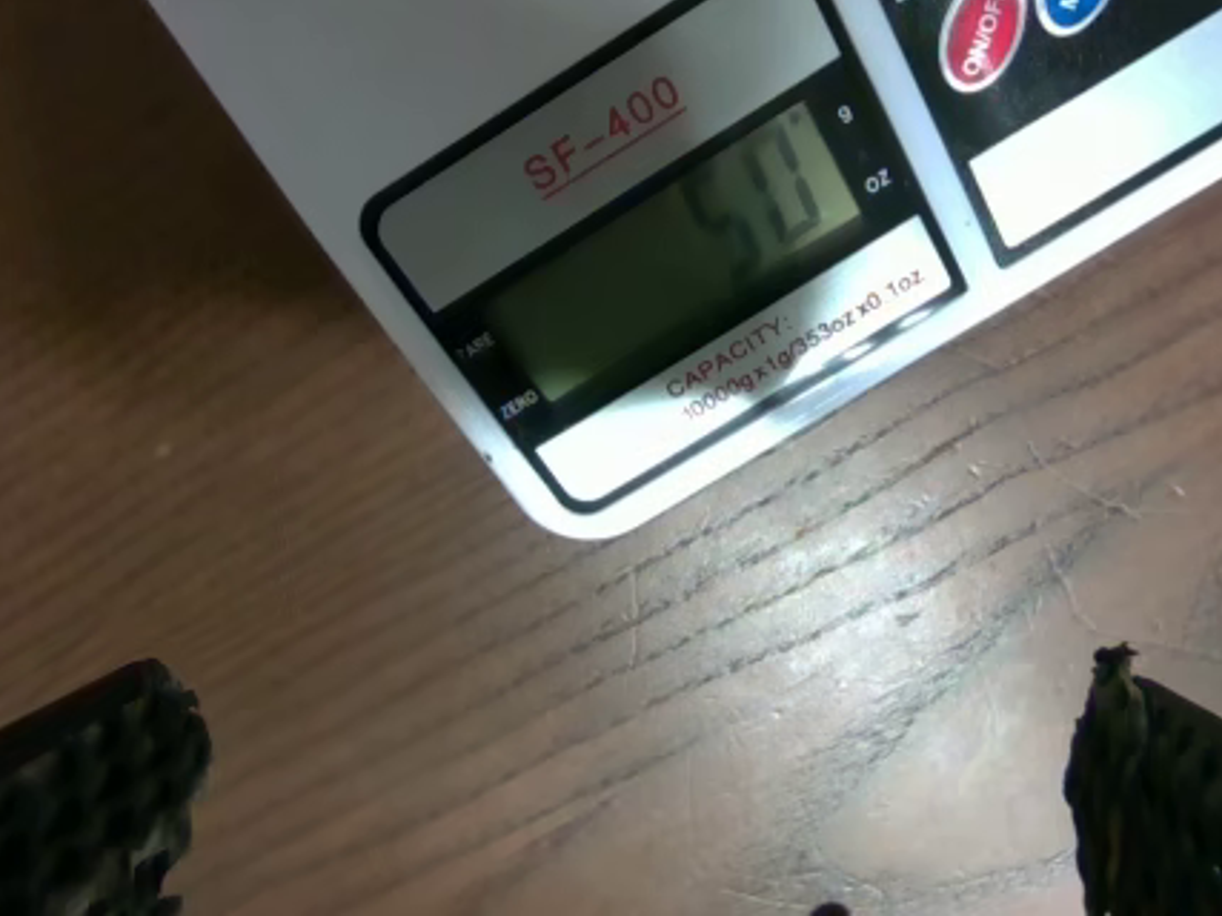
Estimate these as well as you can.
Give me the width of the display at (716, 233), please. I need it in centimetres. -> Close to 2.0 cm.
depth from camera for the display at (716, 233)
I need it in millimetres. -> Looks like 130 mm.
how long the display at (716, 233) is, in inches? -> I'd put the display at (716, 233) at 2.0 in.
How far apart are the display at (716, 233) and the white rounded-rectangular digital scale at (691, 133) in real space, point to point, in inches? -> Approximately 0.6 in.
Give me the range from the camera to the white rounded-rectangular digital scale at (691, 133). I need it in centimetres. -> Depth: 12.4 cm.
